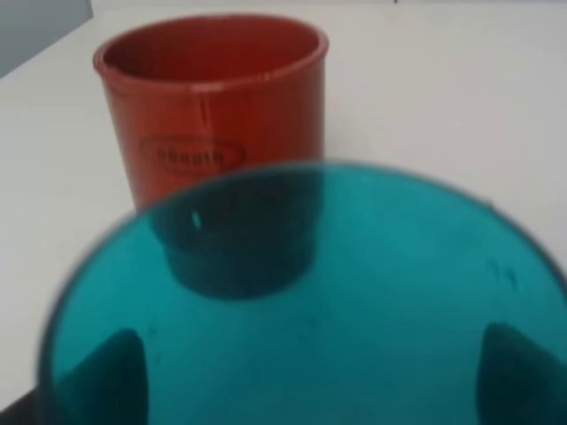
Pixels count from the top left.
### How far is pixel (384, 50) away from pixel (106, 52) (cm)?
roughly 31.9 cm

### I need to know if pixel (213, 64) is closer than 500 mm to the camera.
yes

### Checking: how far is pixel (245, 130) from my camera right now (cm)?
The depth is 17.0 cm.

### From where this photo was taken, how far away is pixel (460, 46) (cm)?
The camera is 45.9 cm from pixel (460, 46).

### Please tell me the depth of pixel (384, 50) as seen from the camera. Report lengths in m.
0.463 m from the camera.

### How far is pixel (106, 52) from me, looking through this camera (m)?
It's about 0.193 m away.

